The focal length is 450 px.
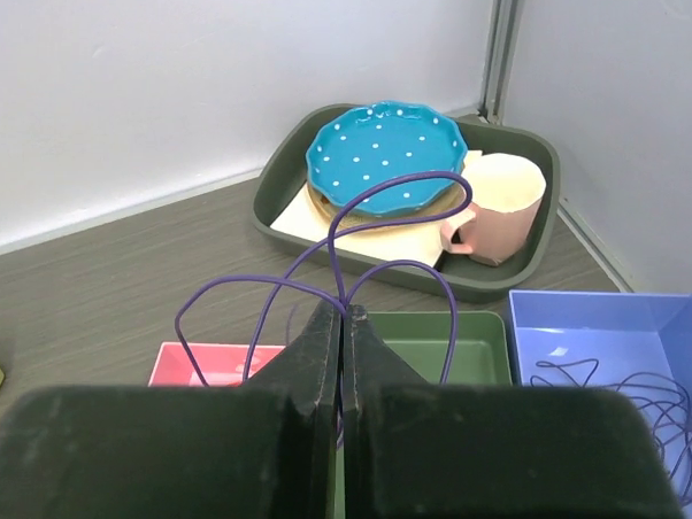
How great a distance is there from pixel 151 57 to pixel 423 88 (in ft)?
1.26

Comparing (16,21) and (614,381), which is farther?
(16,21)

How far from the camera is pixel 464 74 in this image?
691mm

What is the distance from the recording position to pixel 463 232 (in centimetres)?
49.2

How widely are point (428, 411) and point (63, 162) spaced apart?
27.61 inches

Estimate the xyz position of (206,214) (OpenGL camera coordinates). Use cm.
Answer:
(-19.8, 6.4, -63.9)

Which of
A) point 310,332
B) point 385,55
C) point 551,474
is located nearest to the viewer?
point 551,474

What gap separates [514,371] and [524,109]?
42.8cm

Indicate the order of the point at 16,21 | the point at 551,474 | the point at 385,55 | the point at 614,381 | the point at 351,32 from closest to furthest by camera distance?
the point at 551,474
the point at 614,381
the point at 16,21
the point at 351,32
the point at 385,55

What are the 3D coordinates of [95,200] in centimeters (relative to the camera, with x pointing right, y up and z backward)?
(-36.7, 8.7, -66.0)

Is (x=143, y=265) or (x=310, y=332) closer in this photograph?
(x=310, y=332)

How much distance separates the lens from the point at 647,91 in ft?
1.46

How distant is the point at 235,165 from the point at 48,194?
26.0 centimetres

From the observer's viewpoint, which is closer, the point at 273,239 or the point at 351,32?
the point at 273,239

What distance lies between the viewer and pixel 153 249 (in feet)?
2.00

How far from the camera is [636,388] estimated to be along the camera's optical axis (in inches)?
16.73

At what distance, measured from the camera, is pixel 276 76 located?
60.5 cm

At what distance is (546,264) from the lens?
523 millimetres

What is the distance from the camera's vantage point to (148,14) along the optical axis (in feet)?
1.66

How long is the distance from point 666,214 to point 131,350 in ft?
2.00

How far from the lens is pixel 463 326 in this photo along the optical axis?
454mm

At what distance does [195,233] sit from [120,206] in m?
0.15

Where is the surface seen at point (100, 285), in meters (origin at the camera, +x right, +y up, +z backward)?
(-0.319, -0.034, -0.584)
